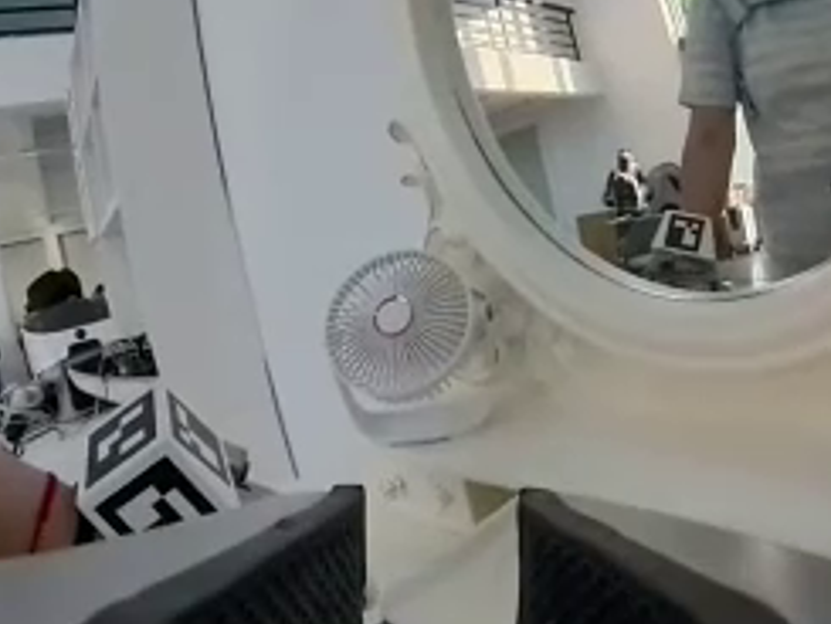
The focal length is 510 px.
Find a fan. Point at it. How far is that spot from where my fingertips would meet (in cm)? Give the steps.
Where the fingertips would meet: pixel (399, 480), depth ≈ 10.7 cm
Fan: pixel (408, 337), depth ≈ 46.2 cm
Forward = object depth - fingertip depth = 46.2 - 10.7 = 35.5 cm
Right of the fingertips ≈ -1.3 cm
Down from the fingertips ≈ 3.6 cm
Straight-line distance = √(forward² + right² + down²) = √(35.5² + (-1.3)² + 3.6²) = 35.7 cm
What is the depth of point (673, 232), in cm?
39.7
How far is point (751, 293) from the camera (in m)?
0.337
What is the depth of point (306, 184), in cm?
86.9
